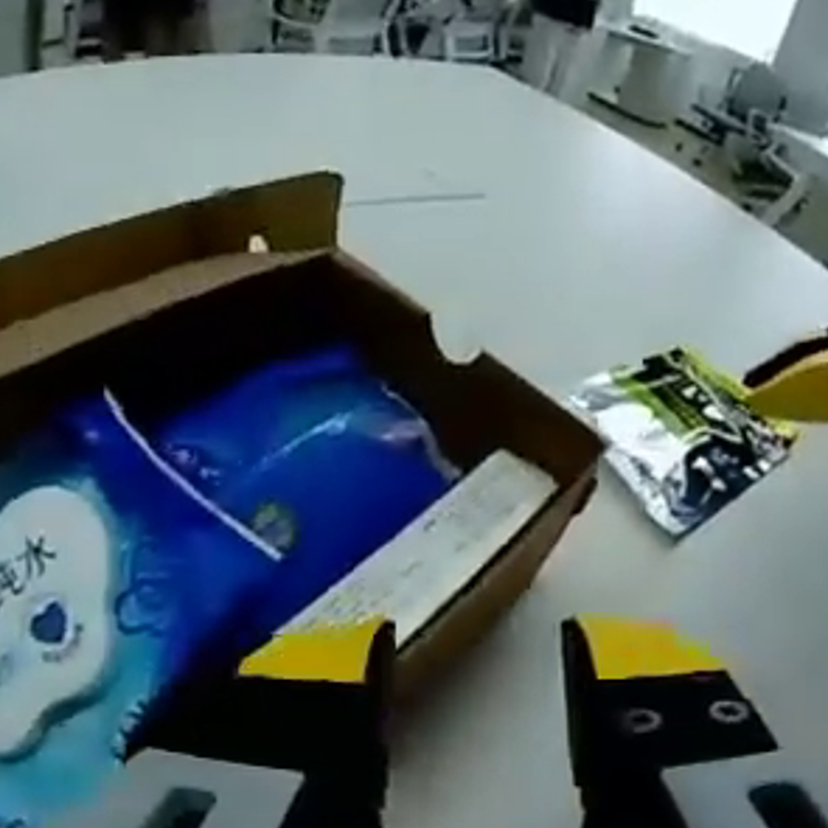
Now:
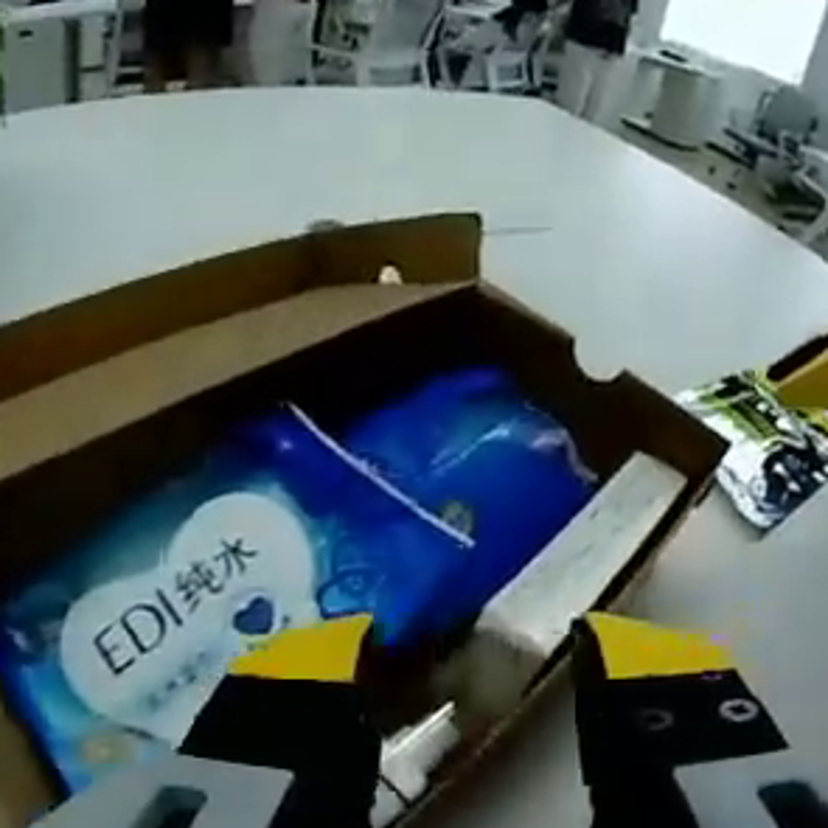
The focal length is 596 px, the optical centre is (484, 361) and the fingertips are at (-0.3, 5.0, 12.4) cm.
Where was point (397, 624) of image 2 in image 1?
[189, 643]
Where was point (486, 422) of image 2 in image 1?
[321, 412]
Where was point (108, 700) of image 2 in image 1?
out of view
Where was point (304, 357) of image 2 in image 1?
[122, 335]
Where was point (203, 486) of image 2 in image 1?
[17, 478]
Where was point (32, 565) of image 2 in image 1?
out of view
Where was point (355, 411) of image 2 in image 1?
[189, 394]
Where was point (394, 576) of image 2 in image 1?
[190, 589]
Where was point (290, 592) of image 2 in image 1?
[85, 599]
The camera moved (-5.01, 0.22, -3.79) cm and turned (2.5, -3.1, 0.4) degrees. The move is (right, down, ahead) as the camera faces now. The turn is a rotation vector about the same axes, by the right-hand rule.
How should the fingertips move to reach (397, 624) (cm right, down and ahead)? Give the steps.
Same point in image 1: (189, 643)
Lens distortion: too large to triangulate
Depth by eye ~ 18.6 cm
Right of the camera ~ -3.0 cm
Down from the camera ~ 8.9 cm
From the fingertips = (right, down, depth) - fingertips = (-3.0, 8.9, 18.6) - (-0.3, 5.0, 12.4) = (-2.7, 3.9, 6.2) cm
Between the fingers? no
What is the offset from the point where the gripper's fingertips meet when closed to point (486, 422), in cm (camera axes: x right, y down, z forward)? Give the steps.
Same point in image 1: (321, 412)
Lens distortion: small
Corrected for the turn = (321, 412) rotated by (-2.5, 3.1, -0.4) degrees = (355, 438)
Shift in x = 355 - 486 = -131 px
Pixels from centre = 355 - 484 = -129 px
Depth = (focal length * move right - pixels from centre * move ahead) / shift = (596 * (-5.01) - (-129) * (-3.79)) / (-131) = (-2985.96 - 488.91) / (-131) = -3474.87 / (-131) = 26.5 cm
Right of the camera = (x - centre x) * depth / focal length = (486 - 484) * 26.5 / 596 = 0.1 cm
Down from the camera = (y - centre y) * depth / focal length = (422 - 361) * 26.5 / 596 = 2.7 cm
From the fingertips = (right, down, depth) - fingertips = (0.1, 2.7, 26.5) - (-0.3, 5.0, 12.4) = (0.4, -2.3, 14.1) cm
Between the fingers? no
